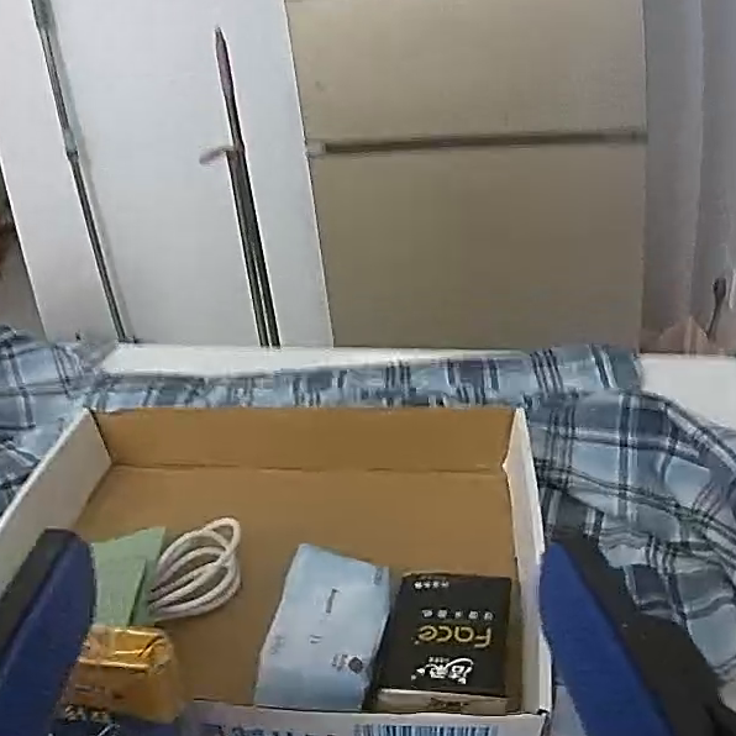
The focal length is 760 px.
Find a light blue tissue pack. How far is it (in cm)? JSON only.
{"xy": [322, 625], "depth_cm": 27.5}
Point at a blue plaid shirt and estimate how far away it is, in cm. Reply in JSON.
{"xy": [721, 495], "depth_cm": 31.0}
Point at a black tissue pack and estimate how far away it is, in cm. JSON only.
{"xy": [446, 640], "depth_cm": 27.2}
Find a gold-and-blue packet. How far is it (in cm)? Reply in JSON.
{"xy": [135, 705], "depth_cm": 21.3}
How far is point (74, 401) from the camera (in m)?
0.50
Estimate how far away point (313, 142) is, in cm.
113.3
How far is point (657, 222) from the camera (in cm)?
159.2
